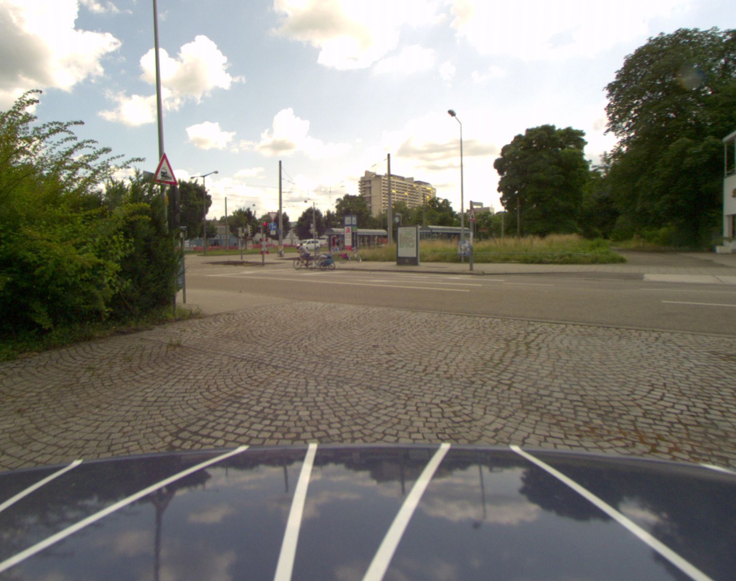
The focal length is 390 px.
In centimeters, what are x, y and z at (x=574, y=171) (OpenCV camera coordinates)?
(3044, -1817, 6270)

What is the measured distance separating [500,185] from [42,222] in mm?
71572

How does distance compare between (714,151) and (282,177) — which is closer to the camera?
(714,151)

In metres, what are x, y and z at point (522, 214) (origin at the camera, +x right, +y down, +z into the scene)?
(24.39, -12.57, 67.11)

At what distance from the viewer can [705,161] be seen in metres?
28.4

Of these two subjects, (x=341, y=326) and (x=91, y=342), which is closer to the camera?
(x=91, y=342)

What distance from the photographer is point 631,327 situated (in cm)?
830

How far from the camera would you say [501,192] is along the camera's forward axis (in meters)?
69.5

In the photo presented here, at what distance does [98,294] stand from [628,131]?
44245 mm

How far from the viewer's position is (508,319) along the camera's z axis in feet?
29.1

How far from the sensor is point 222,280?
637 inches

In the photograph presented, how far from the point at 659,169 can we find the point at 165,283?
35312mm

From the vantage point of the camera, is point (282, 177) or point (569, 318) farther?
point (282, 177)

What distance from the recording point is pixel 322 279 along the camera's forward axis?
17520 mm

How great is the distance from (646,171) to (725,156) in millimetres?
6293

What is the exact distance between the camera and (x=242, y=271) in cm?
2251

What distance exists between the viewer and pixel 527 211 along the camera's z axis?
6635cm

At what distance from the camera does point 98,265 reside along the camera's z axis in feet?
20.9

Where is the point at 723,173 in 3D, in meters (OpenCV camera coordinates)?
(24.45, -8.41, 30.62)

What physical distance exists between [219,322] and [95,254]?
3.01m

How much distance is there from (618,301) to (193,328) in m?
10.4

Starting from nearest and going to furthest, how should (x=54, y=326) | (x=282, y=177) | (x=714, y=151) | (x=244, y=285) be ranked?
(x=54, y=326)
(x=244, y=285)
(x=714, y=151)
(x=282, y=177)

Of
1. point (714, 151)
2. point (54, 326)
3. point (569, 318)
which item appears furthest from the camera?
point (714, 151)
